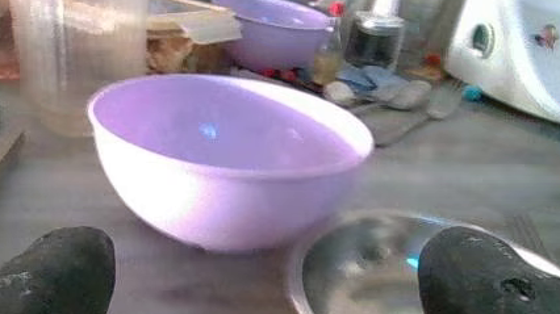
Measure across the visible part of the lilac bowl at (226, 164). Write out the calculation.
Physical size ≈ 11.6 cm
Opposite edges: (97, 146), (355, 182)
Apparent size = √((355 − 97)² + (182 − 146)²) = 260 px
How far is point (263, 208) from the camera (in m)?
0.221
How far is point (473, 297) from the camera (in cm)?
8.0
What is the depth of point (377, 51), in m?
0.635
